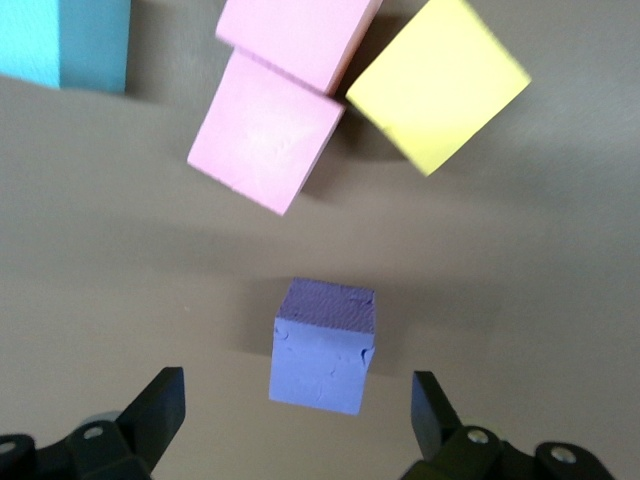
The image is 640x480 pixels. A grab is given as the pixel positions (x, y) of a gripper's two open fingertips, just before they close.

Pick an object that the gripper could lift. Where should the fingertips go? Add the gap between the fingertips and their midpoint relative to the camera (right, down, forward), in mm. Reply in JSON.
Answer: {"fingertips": [[265, 331], [382, 349]], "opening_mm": 82, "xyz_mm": [0, 67, 270]}

